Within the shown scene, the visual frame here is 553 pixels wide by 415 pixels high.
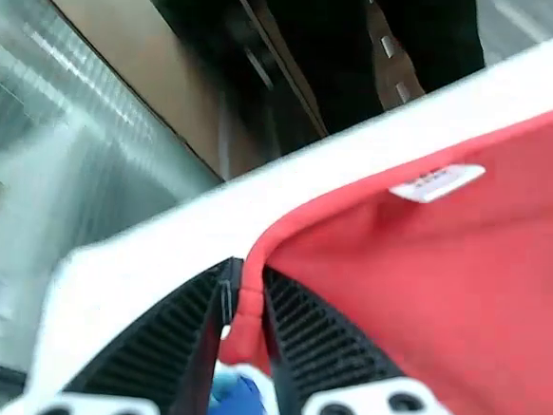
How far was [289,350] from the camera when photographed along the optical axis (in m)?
0.093

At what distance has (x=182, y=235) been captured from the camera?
23.54 inches

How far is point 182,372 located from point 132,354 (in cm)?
1.2

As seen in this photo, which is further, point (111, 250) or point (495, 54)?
point (495, 54)

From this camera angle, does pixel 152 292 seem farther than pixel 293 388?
Yes

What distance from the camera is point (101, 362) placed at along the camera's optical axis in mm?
85

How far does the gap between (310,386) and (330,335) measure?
0.050 feet

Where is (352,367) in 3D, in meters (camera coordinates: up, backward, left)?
(-0.032, -0.086, -0.015)

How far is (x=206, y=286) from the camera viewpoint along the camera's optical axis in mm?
115

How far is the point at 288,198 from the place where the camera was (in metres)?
0.542

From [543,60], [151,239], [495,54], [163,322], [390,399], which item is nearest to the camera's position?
[390,399]

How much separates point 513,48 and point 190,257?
1.465 m

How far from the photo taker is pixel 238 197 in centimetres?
59.0

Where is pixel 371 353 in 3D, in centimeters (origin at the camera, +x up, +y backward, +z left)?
(-3.0, -9.0, -2.0)

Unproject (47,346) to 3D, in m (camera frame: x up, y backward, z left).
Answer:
(-0.195, -0.600, 0.323)

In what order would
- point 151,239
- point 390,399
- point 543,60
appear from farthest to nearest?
1. point 151,239
2. point 543,60
3. point 390,399

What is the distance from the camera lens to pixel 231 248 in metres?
0.538

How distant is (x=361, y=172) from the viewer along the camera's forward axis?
0.510m

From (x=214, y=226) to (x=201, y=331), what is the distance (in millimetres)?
484

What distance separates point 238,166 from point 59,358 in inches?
49.28

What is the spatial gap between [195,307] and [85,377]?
0.099 ft

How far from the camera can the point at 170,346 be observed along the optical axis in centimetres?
9.2
